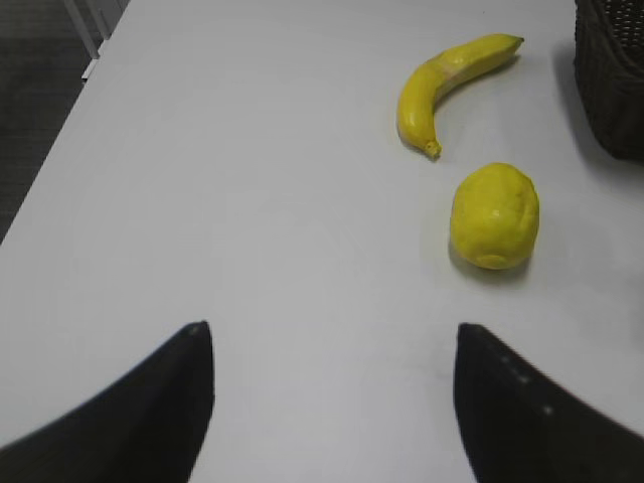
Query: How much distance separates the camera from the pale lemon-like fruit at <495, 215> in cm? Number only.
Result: 32.5
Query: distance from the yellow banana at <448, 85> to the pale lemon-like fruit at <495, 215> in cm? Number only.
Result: 18.8
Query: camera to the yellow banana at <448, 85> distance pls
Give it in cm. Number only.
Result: 46.5
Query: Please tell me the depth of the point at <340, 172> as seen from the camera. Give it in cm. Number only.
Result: 43.8
